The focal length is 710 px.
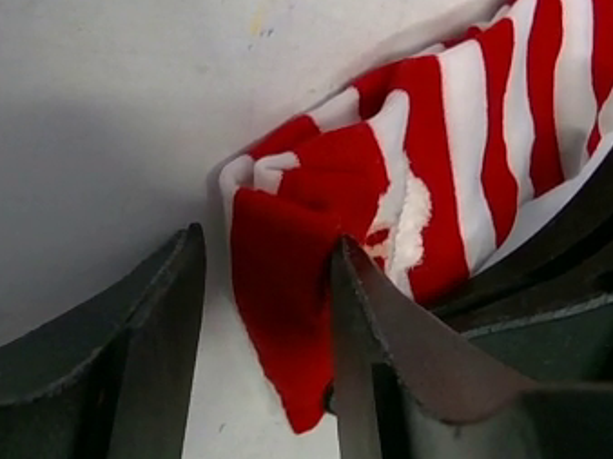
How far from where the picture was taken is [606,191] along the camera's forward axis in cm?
21.3

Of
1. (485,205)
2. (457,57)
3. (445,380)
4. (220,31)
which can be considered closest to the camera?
(445,380)

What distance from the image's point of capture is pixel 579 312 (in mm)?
188

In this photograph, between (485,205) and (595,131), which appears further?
(595,131)

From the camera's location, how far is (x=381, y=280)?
0.372 feet

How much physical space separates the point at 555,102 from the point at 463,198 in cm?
5.6

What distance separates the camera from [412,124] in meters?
0.17

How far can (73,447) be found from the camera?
68 millimetres

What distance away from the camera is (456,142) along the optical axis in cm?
18.8

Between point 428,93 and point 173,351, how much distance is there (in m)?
0.09

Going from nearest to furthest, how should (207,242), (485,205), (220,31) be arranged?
1. (220,31)
2. (207,242)
3. (485,205)

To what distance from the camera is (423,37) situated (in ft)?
0.60

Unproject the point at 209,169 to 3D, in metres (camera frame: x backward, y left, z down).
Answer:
(-0.149, 0.020, -0.013)

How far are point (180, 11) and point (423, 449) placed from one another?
101 mm

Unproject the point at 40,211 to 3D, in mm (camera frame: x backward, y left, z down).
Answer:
(-124, 47, -3)

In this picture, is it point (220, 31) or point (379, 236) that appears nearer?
point (220, 31)

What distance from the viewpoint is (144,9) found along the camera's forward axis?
122 millimetres

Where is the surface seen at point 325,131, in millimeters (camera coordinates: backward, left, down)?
(-162, -4, -23)

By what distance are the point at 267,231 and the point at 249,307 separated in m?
0.02

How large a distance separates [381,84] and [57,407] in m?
0.12

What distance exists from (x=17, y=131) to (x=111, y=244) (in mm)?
32

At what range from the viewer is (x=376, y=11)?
16.6 cm

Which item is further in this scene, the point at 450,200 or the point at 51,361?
the point at 450,200
